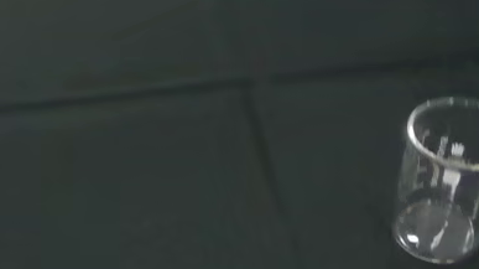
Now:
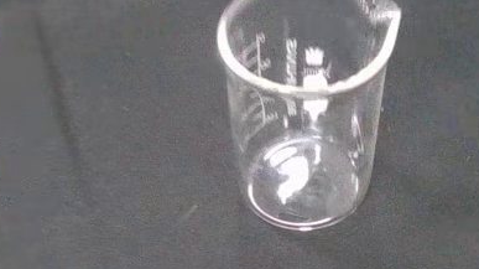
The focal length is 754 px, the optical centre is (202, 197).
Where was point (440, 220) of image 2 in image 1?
out of view
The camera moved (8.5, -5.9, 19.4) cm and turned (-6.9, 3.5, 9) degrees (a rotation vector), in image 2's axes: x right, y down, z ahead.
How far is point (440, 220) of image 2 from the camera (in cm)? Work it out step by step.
Match in image 1: out of view, so can't triangulate
Depth by eye ≈ 36.1 cm
